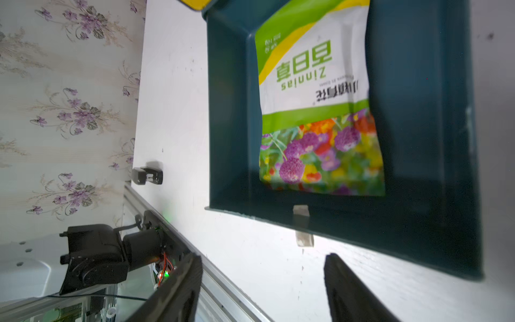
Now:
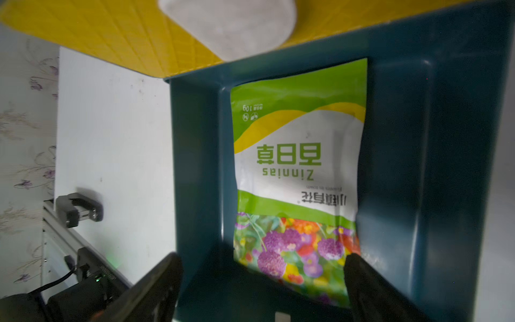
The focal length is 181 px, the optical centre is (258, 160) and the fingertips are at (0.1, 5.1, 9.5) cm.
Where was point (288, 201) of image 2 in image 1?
[304, 106]
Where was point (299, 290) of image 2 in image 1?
[318, 190]
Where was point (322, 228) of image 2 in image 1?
[337, 121]
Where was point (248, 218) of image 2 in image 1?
[271, 137]
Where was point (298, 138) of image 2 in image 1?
[310, 44]
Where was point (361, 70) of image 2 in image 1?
out of view
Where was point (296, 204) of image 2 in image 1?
[311, 106]
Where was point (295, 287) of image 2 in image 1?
[314, 187]
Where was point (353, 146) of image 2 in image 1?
[361, 33]
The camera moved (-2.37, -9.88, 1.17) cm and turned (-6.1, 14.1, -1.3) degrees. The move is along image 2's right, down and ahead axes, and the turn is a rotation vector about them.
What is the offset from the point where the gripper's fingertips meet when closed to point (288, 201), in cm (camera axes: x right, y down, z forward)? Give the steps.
In image 1: (304, 106)
Lens distortion: small
Without the rotation = (304, 106) rotated by (6.1, -14.1, 1.3) degrees = (261, 87)
Parallax in y = 87 - 201 = -114 px
Pixels from centre = 87 - 160 = -73 px
Depth = (focal length * move down - pixels from centre * move ahead) / parallax = (181 * (-9.88) - (-73) * 1.17) / (-114) = (-1788.28 - (-85.41)) / (-114) = -1702.87 / (-114) = 14.9 cm
Right of the camera ≈ 2.5 cm
Down from the camera ≈ 3.1 cm
Offset = (right, down, depth) - fingertips = (2.5, 3.1, 14.9) - (0.1, 5.1, 9.5) = (2.4, -2.0, 5.4) cm
Is that point where the fingertips would close? no
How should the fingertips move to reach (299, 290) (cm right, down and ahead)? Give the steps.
In image 1: (318, 190)
Lens distortion: small
Without the rotation = (318, 190) rotated by (6.1, -14.1, 1.3) degrees = (271, 170)
Parallax in y = 170 - 290 = -120 px
Pixels from centre = 170 - 160 = 10 px
Depth = (focal length * move down - pixels from centre * move ahead) / parallax = (181 * (-9.88) - 10 * 1.17) / (-120) = (-1788.28 - 11.7) / (-120) = -1799.98 / (-120) = 15.0 cm
Right of the camera ≈ 3.4 cm
Down from the camera ≈ 10.1 cm
Offset = (right, down, depth) - fingertips = (3.4, 10.1, 15.0) - (0.1, 5.1, 9.5) = (3.3, 5.0, 5.5) cm
Is that point where the fingertips would close? no
